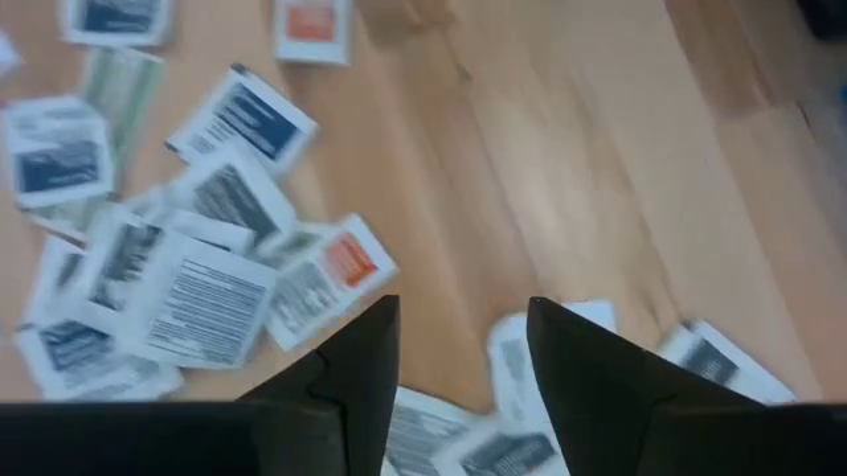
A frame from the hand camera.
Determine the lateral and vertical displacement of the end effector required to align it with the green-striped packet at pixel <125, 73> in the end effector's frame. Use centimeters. left: 15.0 cm / up: 5.8 cm
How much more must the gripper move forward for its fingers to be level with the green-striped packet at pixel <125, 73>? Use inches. 4.5 in
